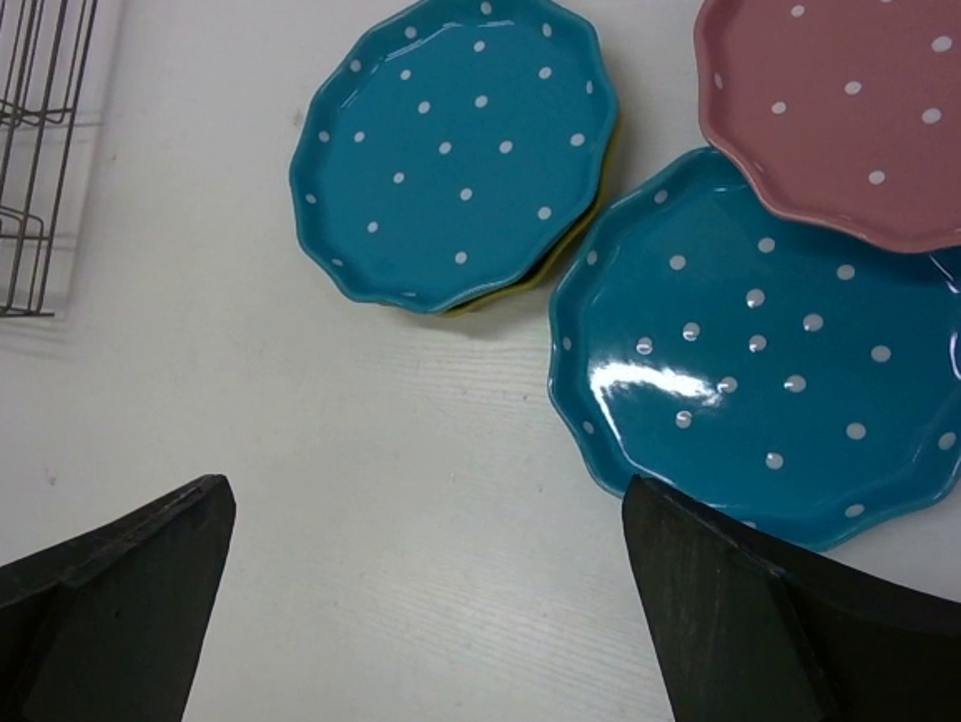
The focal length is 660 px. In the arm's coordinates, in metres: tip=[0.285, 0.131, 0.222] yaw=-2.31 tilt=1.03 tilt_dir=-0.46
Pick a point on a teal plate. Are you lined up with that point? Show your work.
Teal plate: at (758, 361)
Spot straight below the gripper: (597, 476)
Error right in the image ≈ 0.075 m
Error up in the image ≈ 0.054 m
Image right, in the arm's axes = (cos(yaw), sin(yaw)) = (cos(-2.31), sin(-2.31)) = (-0.674, -0.739)
Image up, in the arm's axes = (-sin(yaw), cos(yaw)) = (0.739, -0.674)
Move = error right × image right + error up × image up = 0.075 × (-0.674, -0.739) + 0.054 × (0.739, -0.674) = (-0.011, -0.092) m
New position = tip + move = (0.285, 0.131) + (-0.011, -0.092) = (0.274, 0.039) m
Distance to move = √((-0.011)² + (-0.092)²) = 0.093 m
Lined up (within 0.02 m)? 0.093 ≥ 0.02, so no
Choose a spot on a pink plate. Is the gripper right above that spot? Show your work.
Pink plate: at (830, 98)
Spot straight below the gripper: (597, 476)
Error right in the image ≈ 0.110 m
Error up in the image ≈ 0.165 m
Image right, in the arm's axes = (cos(yaw), sin(yaw)) = (cos(-2.31), sin(-2.31)) = (-0.674, -0.739)
Image up, in the arm's axes = (-sin(yaw), cos(yaw)) = (0.739, -0.674)
Move = error right × image right + error up × image up = 0.110 × (-0.674, -0.739) + 0.165 × (0.739, -0.674) = (0.048, -0.193) m
New position = tip + move = (0.285, 0.131) + (0.048, -0.193) = (0.333, -0.062) m
Distance to move = √(0.048² + (-0.193)²) = 0.199 m
Lined up (within 0.02 m)? 0.199 ≥ 0.02, so no
